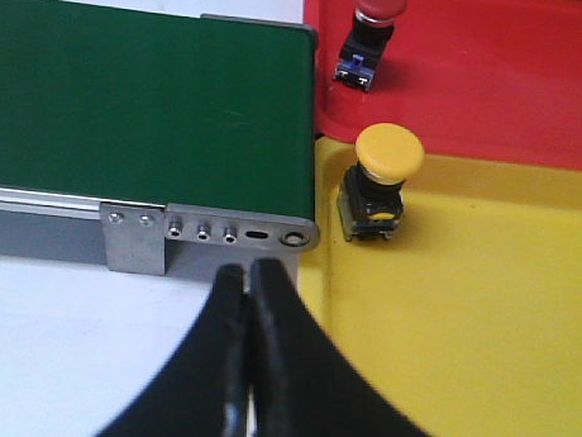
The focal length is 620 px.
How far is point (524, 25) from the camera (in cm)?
54.9
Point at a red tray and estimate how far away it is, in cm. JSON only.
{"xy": [519, 60], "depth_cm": 51.9}
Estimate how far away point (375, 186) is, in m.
0.354
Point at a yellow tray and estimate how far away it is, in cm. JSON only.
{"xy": [499, 321], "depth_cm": 36.6}
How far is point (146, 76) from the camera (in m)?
0.374
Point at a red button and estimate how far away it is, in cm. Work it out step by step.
Position in the image: (381, 0)
Edge pixels: (356, 0), (406, 0)
Span in pixels = 406 - 356 = 50 px
Real span ~ 3.5 cm
Depth = focal length * real span / span in pixels = 620 * 3.5 / 50 = 43.4 cm
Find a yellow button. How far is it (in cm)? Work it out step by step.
Position in the image: (390, 150)
Edge pixels: (371, 125), (407, 176)
Span in pixels = sqrt((407 - 371)**2 + (176 - 125)**2) = 62 px
Real span ~ 3.6 cm
Depth = focal length * real span / span in pixels = 620 * 3.6 / 62 = 36.0 cm
